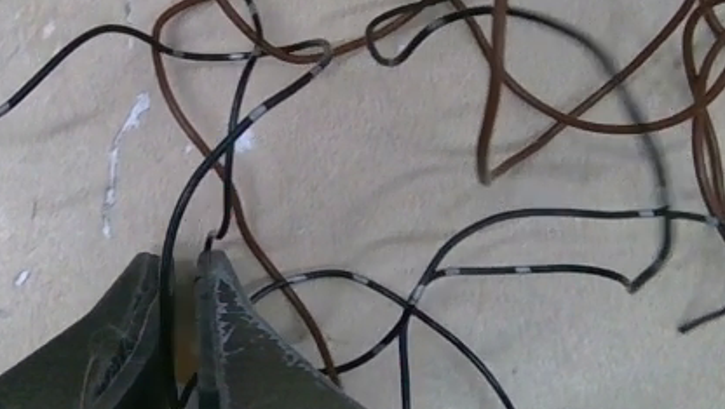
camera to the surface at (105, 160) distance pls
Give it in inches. roughly 5.8in
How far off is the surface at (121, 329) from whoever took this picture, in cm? roughly 9.6cm
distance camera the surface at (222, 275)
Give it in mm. roughly 125mm
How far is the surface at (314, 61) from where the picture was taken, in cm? roughly 15.5cm
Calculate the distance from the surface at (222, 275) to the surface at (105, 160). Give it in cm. roughly 4.2cm
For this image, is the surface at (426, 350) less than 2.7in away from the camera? no
